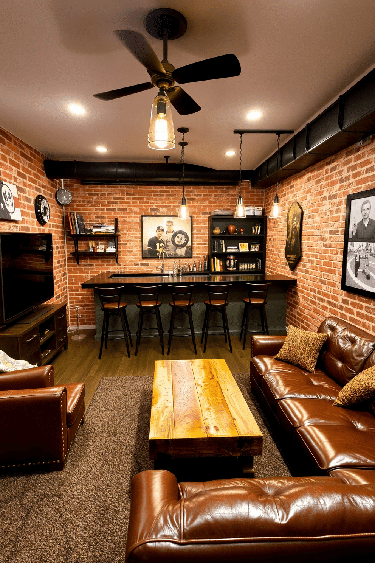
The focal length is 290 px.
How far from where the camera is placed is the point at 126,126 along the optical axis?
3250 mm

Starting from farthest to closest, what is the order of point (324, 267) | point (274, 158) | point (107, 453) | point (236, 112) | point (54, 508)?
point (274, 158) > point (324, 267) > point (236, 112) > point (107, 453) > point (54, 508)

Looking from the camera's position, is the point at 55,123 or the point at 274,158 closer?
the point at 55,123

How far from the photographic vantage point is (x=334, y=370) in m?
2.46

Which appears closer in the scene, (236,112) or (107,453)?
(107,453)

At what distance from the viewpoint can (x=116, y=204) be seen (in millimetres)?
5508

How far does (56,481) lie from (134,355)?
2.10 m

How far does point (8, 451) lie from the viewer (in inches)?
73.4

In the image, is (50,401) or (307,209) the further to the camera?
(307,209)

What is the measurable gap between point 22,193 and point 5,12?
2.40m

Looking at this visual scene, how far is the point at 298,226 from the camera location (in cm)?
415

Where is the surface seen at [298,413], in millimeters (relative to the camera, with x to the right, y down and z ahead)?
(756, 898, 1961)

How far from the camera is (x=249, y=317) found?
14.7 feet

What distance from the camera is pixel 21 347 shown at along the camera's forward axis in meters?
2.81

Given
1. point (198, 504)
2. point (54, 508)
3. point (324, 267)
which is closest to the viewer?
point (198, 504)

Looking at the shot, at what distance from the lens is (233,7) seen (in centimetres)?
156

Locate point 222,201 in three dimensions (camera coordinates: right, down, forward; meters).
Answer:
(0.70, -1.60, 5.76)

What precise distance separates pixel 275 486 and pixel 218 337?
3586 millimetres

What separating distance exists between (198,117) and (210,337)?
3.11 m

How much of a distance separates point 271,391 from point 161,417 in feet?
3.11

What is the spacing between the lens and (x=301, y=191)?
4.12m

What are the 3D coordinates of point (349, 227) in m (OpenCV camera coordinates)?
(1.65, -0.55, 2.93)

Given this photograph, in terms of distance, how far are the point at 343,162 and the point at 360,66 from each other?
110cm
